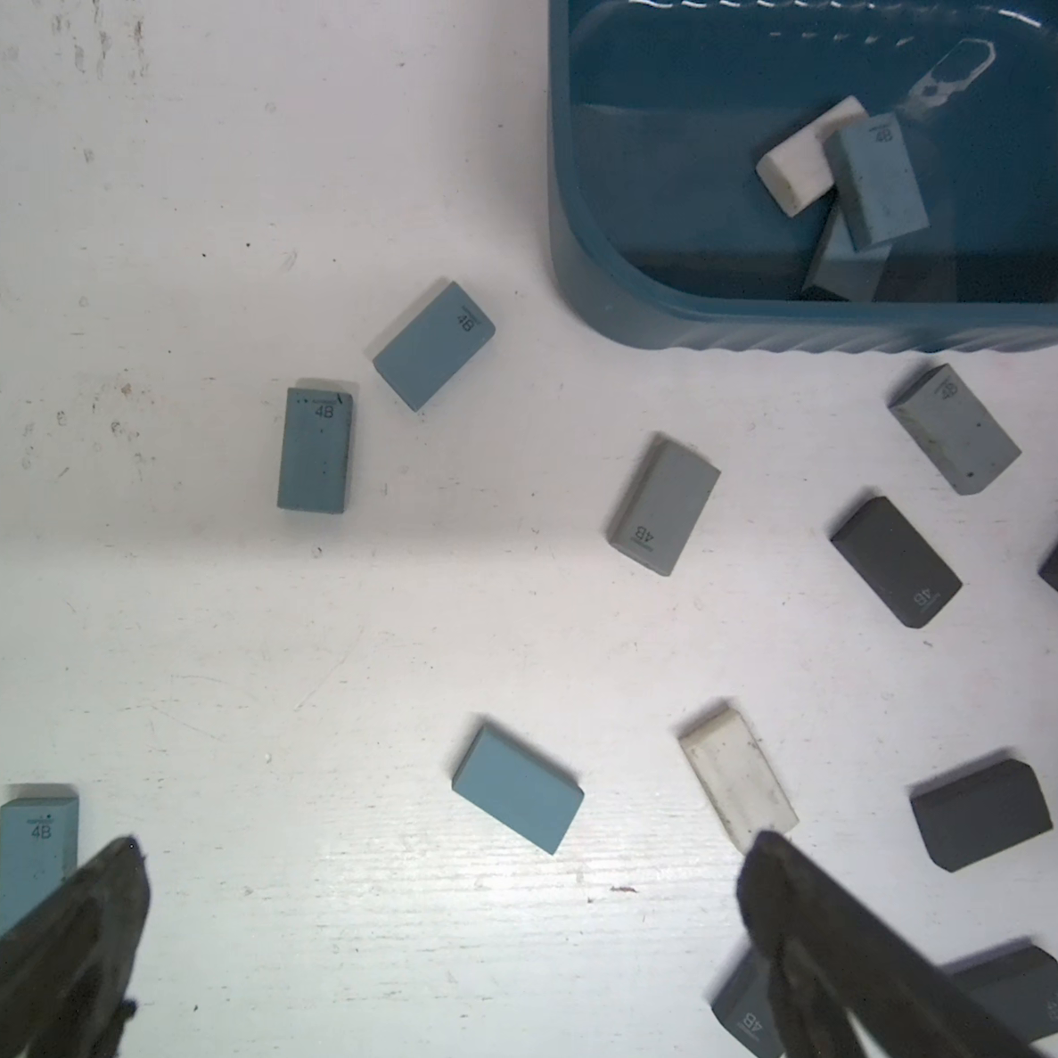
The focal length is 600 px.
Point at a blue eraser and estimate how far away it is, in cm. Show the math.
Pixel: (418, 362)
Edge pixels: (392, 388), (476, 303)
Span in pixels = √((476 − 392)² + (388 − 303)²) = 120 px
Physical span ≈ 4.5 cm
Depth = focal length × physical span / span in pixels = 600 × 4.5 / 120 = 22.5 cm
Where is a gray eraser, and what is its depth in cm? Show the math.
Pixel: (941, 414)
Edge pixels: (915, 381), (994, 478)
Span in pixels = √((994 − 915)² + (478 − 381)²) = 125 px
Physical span ≈ 4.7 cm
Depth = focal length × physical span / span in pixels = 600 × 4.7 / 125 = 22.6 cm
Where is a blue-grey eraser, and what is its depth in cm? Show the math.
Pixel: (507, 782)
Edge pixels: (467, 755), (570, 823)
Span in pixels = √((570 − 467)² + (823 − 755)²) = 123 px
Physical span ≈ 4.5 cm
Depth = focal length × physical span / span in pixels = 600 × 4.5 / 123 = 22.0 cm
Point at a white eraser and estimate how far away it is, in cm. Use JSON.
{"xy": [792, 168], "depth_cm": 23.6}
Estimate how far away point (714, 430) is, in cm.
24.3
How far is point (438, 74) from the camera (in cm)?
24.9
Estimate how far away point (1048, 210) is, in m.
0.25
